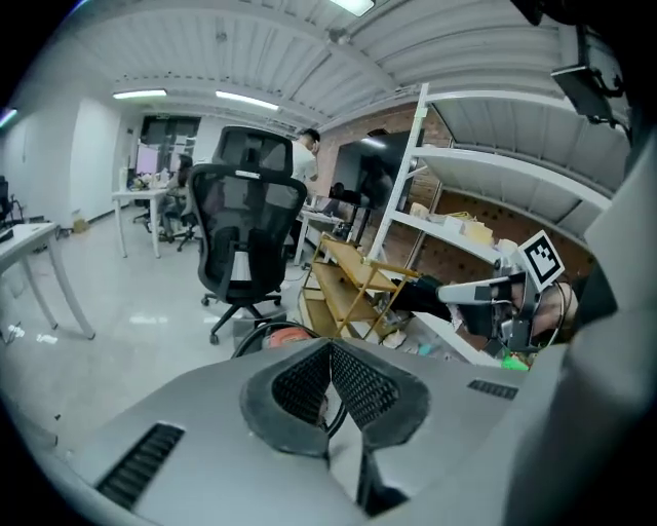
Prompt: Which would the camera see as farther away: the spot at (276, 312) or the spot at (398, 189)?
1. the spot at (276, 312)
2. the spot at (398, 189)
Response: 1. the spot at (276, 312)

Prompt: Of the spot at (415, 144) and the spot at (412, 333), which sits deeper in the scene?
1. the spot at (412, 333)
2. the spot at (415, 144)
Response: 1. the spot at (412, 333)

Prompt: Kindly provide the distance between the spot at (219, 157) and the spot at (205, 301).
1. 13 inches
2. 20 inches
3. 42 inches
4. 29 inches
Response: 3. 42 inches

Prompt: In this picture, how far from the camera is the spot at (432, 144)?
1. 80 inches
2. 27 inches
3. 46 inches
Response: 3. 46 inches

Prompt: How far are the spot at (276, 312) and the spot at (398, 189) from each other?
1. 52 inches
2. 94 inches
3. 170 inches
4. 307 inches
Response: 1. 52 inches

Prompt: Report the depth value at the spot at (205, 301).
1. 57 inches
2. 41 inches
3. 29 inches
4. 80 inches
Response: 2. 41 inches

